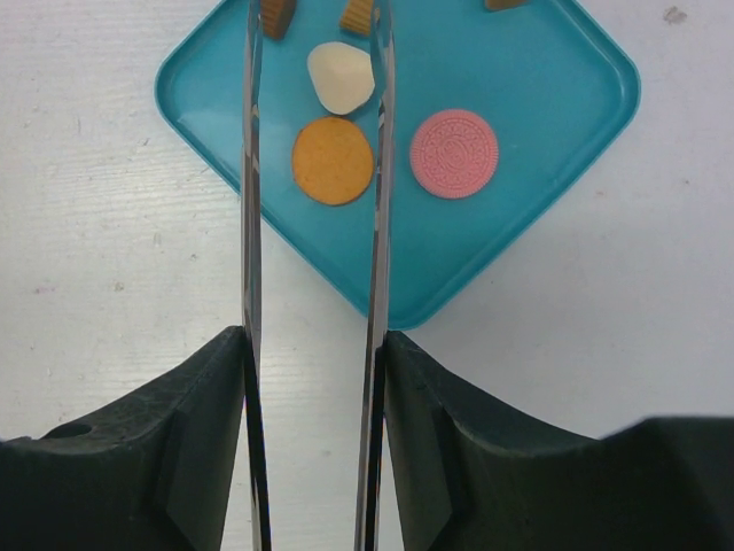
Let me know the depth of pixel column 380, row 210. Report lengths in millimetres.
257 mm
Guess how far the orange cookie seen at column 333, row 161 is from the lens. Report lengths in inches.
9.8 in
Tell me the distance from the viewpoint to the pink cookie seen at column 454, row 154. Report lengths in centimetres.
25.8 cm
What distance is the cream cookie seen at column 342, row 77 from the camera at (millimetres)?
236 mm
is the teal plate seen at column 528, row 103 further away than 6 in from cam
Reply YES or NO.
YES
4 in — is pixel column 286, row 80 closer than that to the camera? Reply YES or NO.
NO
